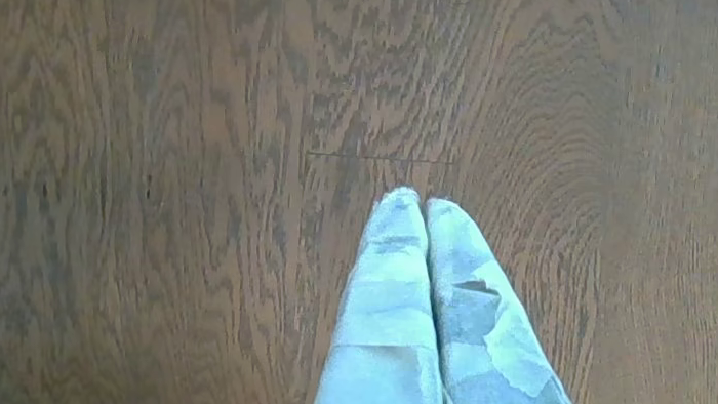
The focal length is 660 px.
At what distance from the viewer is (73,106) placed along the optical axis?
574 millimetres

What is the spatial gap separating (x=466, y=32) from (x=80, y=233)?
0.375 m

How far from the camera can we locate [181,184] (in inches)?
22.58

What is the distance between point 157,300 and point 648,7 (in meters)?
0.494

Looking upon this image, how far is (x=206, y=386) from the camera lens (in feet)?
1.867

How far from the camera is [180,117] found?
575 millimetres

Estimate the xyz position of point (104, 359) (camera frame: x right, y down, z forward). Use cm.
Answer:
(-22.3, 13.8, 56.8)

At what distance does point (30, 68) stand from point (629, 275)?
549 mm

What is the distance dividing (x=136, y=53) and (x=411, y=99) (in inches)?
9.40

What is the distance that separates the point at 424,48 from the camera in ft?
1.896

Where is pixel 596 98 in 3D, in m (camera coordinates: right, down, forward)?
(0.205, -0.088, 0.579)

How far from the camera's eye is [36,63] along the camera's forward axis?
1.885 ft

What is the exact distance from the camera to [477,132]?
57.7 centimetres

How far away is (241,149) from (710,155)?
40.8 cm

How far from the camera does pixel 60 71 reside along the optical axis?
0.575 m

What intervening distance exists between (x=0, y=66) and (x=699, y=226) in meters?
0.621

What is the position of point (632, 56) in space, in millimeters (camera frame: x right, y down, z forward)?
(236, -124, 580)

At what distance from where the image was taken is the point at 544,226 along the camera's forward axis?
0.576 meters
